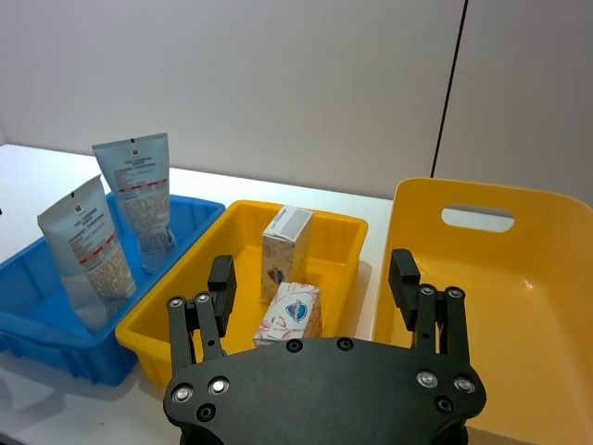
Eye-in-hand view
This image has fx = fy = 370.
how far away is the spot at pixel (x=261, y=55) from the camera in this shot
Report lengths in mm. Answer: 533 millimetres
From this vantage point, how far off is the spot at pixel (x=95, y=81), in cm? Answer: 66.0 centimetres
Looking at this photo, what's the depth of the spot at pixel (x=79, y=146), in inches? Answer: 30.0 inches
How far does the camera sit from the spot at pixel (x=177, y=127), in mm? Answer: 661 millimetres
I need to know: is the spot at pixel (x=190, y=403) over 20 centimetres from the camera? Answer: no
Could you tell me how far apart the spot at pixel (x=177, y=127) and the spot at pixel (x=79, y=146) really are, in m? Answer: 0.263 metres
